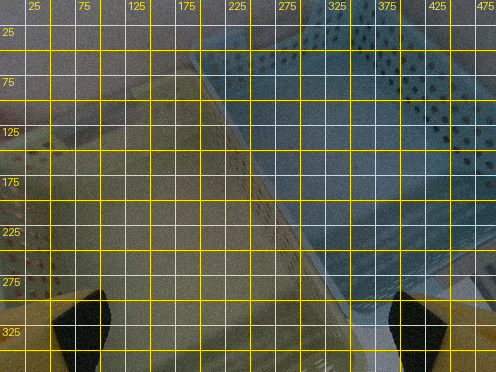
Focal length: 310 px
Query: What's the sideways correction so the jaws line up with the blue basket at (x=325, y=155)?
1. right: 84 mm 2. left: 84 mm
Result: 1.
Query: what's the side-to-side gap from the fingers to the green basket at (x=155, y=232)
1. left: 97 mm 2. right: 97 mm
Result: 1.
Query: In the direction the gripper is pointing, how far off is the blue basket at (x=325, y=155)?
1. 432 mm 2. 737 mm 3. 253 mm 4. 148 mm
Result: 3.
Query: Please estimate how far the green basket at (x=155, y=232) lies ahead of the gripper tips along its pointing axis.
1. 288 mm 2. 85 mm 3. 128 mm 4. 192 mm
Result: 4.
